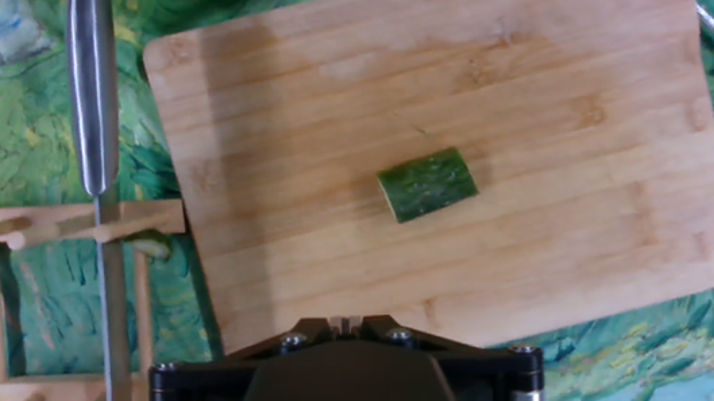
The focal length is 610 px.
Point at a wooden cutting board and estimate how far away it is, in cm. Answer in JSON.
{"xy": [563, 64], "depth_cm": 37.6}
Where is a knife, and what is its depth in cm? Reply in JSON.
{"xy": [92, 76], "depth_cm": 29.8}
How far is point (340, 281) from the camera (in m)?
0.383
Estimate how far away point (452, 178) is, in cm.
36.2
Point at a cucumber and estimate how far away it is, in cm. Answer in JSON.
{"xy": [428, 185], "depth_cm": 36.1}
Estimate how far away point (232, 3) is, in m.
0.381
